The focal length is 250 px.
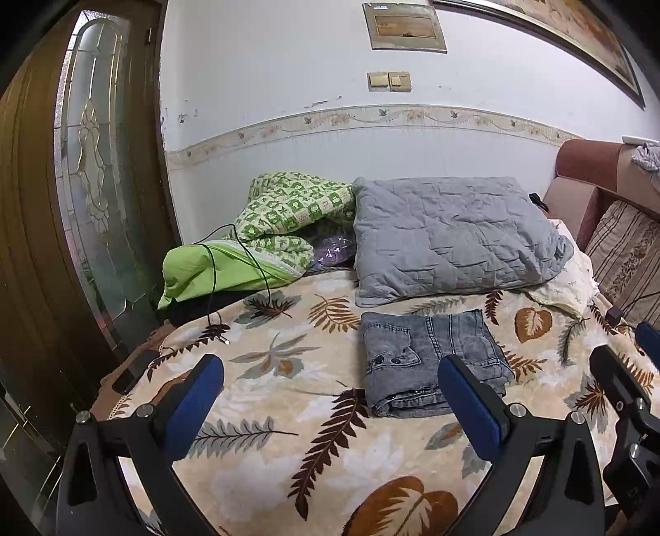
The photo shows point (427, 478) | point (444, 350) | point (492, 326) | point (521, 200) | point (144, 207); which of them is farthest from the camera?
point (144, 207)

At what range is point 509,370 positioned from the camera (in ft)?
0.983

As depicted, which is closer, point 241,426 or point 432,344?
point 241,426

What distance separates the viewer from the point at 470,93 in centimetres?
71.3

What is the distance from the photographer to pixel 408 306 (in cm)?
60.3

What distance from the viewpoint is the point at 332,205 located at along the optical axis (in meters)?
0.726

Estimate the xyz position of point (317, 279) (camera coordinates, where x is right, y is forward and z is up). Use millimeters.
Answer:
(-34, 727, 12)

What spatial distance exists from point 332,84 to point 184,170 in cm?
80.5

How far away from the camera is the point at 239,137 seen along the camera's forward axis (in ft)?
3.057

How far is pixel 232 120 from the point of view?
0.900 meters

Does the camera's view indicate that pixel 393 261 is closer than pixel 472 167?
Yes

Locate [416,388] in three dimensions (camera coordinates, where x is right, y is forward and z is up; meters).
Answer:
(0.113, 0.294, -0.135)

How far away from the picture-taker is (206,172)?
1.015 metres

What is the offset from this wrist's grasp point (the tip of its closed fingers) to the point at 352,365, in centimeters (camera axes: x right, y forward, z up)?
(4.3, 30.4, -11.2)

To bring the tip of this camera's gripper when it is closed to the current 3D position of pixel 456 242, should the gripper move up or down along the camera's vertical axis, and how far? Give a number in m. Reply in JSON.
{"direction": "up", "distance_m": 0.138}

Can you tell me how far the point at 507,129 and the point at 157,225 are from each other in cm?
162.8

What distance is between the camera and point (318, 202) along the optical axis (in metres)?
0.711

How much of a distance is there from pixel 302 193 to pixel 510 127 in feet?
3.180

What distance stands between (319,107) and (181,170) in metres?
0.729

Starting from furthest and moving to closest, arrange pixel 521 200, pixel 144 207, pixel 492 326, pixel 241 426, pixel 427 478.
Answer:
pixel 144 207
pixel 521 200
pixel 492 326
pixel 241 426
pixel 427 478

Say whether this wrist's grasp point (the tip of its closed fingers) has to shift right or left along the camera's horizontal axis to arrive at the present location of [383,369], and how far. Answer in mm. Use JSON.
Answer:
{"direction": "right", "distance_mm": 76}

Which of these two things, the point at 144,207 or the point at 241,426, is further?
the point at 144,207

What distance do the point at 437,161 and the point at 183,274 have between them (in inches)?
38.98

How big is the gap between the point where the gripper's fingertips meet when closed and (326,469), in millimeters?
234

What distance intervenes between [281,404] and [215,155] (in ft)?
3.589

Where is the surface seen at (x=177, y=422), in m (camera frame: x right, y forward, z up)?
(-0.052, 0.066, -0.048)

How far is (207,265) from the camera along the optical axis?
60.2cm
